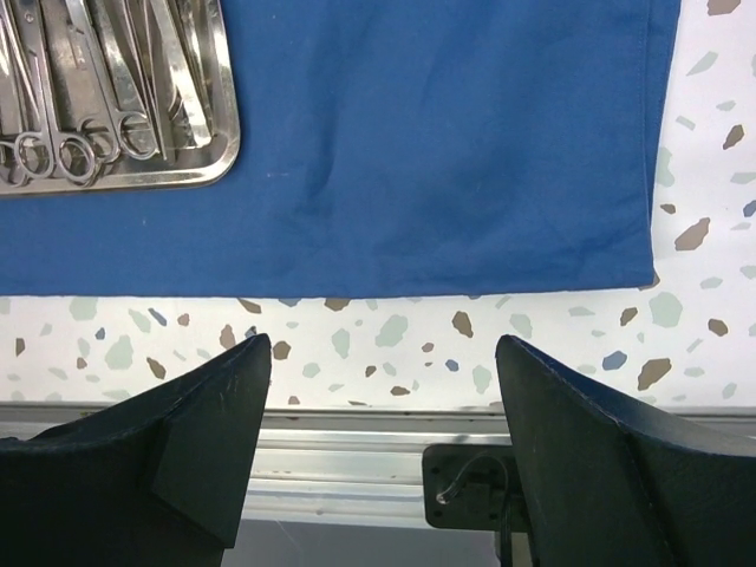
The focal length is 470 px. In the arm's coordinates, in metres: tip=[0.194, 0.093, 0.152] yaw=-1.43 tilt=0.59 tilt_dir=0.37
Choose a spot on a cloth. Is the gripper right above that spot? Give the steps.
Cloth: pixel (440, 147)
Spot straight below the gripper: (419, 253)
Gap right in the image ≈ 0.011 m
Gap up in the image ≈ 0.060 m
Image right, in the arm's axes = (cos(yaw), sin(yaw)) = (cos(-1.43), sin(-1.43)) = (0.140, -0.990)
Image up, in the arm's axes = (-sin(yaw), cos(yaw)) = (0.990, 0.140)
Move = gap right × image right + gap up × image up = 0.011 × (0.140, -0.990) + 0.060 × (0.990, 0.140) = (0.061, -0.002) m
Goal = tip + move = (0.194, 0.093) + (0.061, -0.002) = (0.255, 0.091) m
Distance to move = √(0.061² + (-0.002)²) = 0.061 m
Lined up (within 0.02 m)? 0.061 ≥ 0.02, so no
